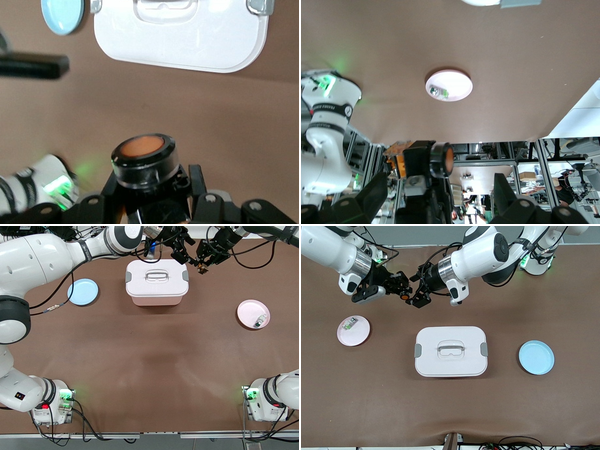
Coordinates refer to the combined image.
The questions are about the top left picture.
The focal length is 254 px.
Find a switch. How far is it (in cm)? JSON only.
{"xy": [144, 157], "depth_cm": 12.3}
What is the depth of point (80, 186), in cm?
87.2
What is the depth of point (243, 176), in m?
0.561
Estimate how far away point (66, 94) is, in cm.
82.6
